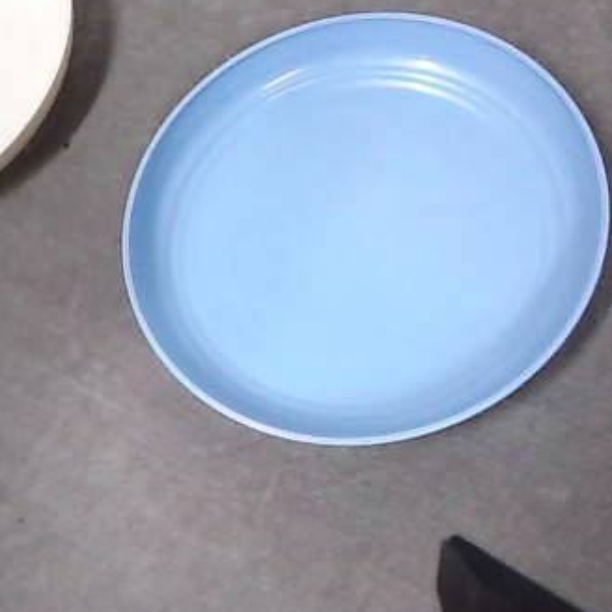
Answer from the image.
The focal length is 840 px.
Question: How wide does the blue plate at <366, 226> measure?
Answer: 197 mm.

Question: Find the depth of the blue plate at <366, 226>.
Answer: 372 mm.

